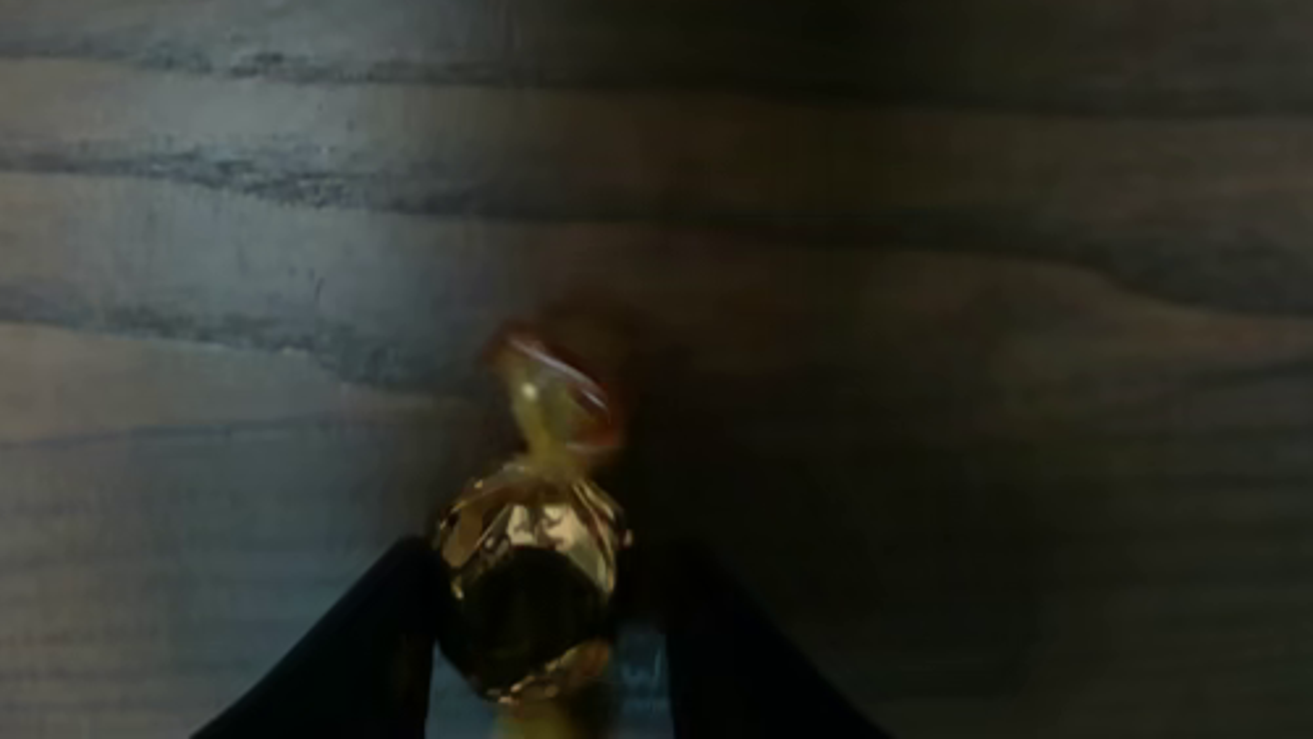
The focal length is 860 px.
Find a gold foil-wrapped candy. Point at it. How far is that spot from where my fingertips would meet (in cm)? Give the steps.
Where the fingertips would meet: at (563, 539), depth ~ 9.9 cm
Gold foil-wrapped candy: at (533, 533), depth ~ 8.4 cm
Forward = object depth - fingertip depth = 8.4 - 9.9 = -1.5 cm
Right of the fingertips ~ -0.3 cm
Down from the fingertips ~ -0.5 cm
Straight-line distance = sqrt(forward**2 + right**2 + down**2) = sqrt((-1.5)**2 + (-0.3)**2 + (-0.5)**2) = 1.6 cm
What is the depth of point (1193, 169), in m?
0.092
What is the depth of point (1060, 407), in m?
0.097
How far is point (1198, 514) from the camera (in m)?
0.099
